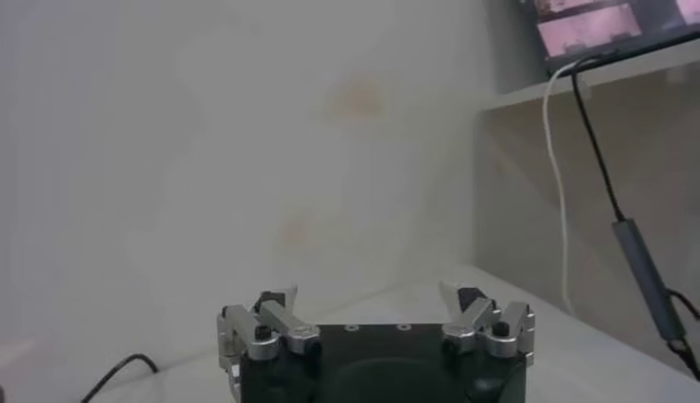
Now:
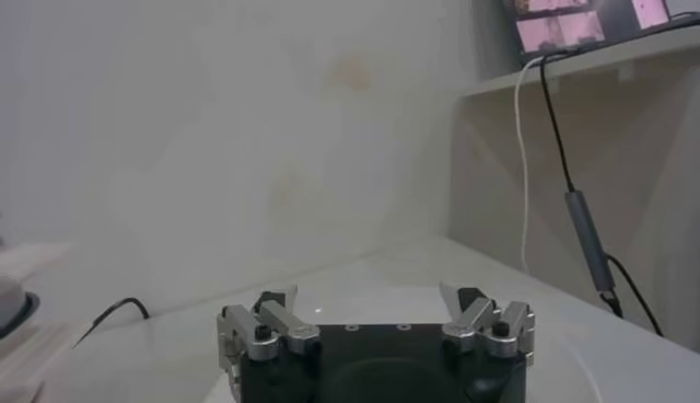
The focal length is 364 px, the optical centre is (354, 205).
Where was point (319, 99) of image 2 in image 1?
[325, 127]
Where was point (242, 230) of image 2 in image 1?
[250, 273]
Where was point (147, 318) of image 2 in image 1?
[156, 372]
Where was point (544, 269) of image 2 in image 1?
[587, 294]
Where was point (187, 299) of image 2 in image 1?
[197, 349]
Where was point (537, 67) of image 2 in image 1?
[568, 76]
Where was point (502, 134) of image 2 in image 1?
[529, 148]
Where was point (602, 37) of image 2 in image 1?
[638, 32]
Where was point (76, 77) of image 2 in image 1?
[67, 126]
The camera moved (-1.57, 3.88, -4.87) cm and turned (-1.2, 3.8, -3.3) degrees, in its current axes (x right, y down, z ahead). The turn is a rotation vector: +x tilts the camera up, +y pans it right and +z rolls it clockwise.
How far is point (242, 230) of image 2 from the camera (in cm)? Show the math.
In image 1: (250, 273)
Lens distortion: small
Without the rotation = (250, 273) rotated by (1.2, -3.8, 3.3) degrees = (220, 260)
Shift in y = 260 - 230 = 30 px
Pixels from centre = 260 - 205 = 55 px
Depth = (focal length * move down - pixels from centre * move ahead) / shift = (364 * 3.88 - 55 * (-4.87)) / 30 = (1412.32 - (-267.85)) / 30 = 1680.17 / 30 = 56.0 cm
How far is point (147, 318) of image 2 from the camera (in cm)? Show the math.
In image 1: (156, 372)
Lens distortion: small
Without the rotation = (156, 372) rotated by (1.2, -3.8, 3.3) degrees = (116, 357)
Shift in y = 357 - 318 = 39 px
Pixels from centre = 357 - 205 = 152 px
Depth = (focal length * move down - pixels from centre * move ahead) / shift = (364 * 3.88 - 152 * (-4.87)) / 39 = (1412.32 - (-740.24)) / 39 = 2152.56 / 39 = 55.2 cm
